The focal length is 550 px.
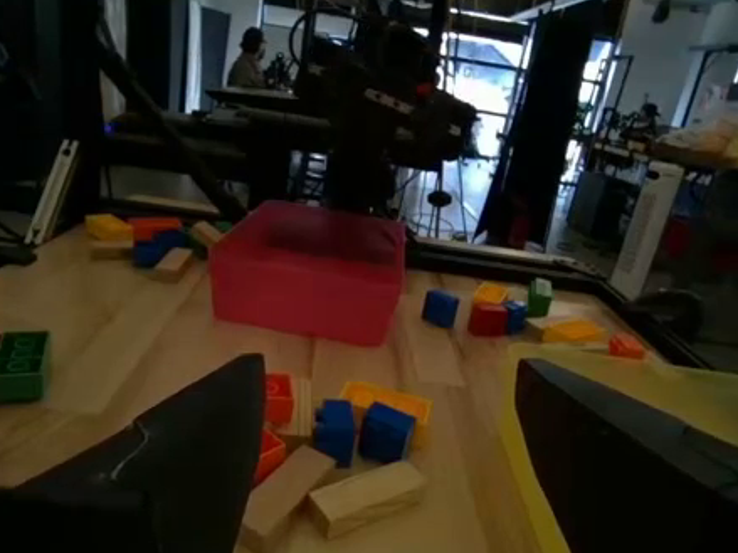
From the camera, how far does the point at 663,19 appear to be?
458.4 centimetres

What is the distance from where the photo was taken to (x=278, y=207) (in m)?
0.712

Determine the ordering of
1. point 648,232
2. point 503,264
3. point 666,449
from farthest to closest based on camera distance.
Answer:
point 648,232, point 503,264, point 666,449

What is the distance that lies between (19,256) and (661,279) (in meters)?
3.354

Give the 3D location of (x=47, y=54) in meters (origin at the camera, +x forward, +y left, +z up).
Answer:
(0.705, 0.425, 0.294)

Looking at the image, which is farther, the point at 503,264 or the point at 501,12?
the point at 501,12

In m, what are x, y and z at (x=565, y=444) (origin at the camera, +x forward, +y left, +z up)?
(0.088, -0.031, -0.027)

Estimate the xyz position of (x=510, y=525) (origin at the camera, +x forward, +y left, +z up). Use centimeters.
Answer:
(33.2, -8.5, -15.1)

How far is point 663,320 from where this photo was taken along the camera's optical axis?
0.698 m

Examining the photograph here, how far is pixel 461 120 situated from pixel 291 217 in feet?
0.836

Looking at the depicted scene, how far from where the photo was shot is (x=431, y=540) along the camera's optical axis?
12.18 inches

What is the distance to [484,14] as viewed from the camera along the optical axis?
426.3 centimetres

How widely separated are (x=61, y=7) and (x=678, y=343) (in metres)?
0.809

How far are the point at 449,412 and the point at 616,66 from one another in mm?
5158

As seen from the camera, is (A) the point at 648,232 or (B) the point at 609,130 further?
(B) the point at 609,130

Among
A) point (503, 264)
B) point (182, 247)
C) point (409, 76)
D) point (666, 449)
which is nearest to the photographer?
point (666, 449)

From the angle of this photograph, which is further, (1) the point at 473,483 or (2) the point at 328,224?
(2) the point at 328,224

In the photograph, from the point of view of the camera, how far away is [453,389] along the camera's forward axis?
0.476m

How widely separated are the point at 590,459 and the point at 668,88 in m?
5.523

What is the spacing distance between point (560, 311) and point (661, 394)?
27.1 cm

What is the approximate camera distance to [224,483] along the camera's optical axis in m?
0.082

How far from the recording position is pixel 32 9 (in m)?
0.694

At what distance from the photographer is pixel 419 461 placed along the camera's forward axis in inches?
14.73
